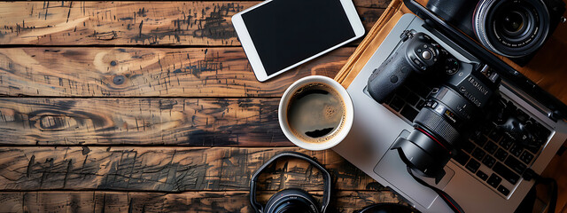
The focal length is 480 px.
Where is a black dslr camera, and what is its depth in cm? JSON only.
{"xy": [439, 103], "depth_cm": 67.5}
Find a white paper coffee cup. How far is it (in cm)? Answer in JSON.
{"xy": [335, 134], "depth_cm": 71.8}
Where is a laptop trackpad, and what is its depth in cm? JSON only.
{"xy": [407, 181], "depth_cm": 75.9}
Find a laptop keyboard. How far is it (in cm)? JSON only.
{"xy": [483, 142], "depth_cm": 73.3}
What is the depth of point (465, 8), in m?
0.699
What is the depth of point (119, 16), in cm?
80.1
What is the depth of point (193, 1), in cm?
80.3
